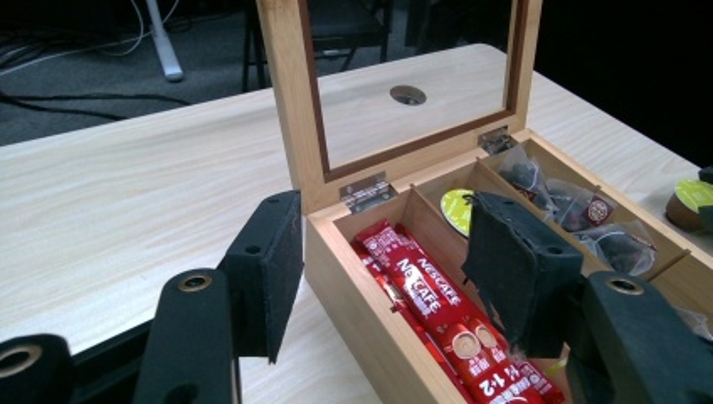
**If I'm looking through this camera, how far away is the point at [453, 53], in centimetres? Leave out the unit.**
26.8

**The red sticks at [429, 292] or the point at [150, 179], farther from camera?**
point at [150, 179]

**Depth estimate for the point at [103, 241], please. I need it in centimetres. Leave out the unit.**
28.6

**The point at [426, 125] is how far from the camera, in centimetres? Leave out the unit.**
27.5

**What is the distance between the red sticks at [429, 292] and the point at [325, 239], measured point to point, in centimetres? Leave out the unit.**
7.1

**Give me the range from the camera to the point at [295, 88]. I need it in centimetres. Leave out the unit.**
19.9

**Looking at this photo, is the point at [540, 93] or the point at [325, 239] farther from where the picture was taken?**
point at [540, 93]

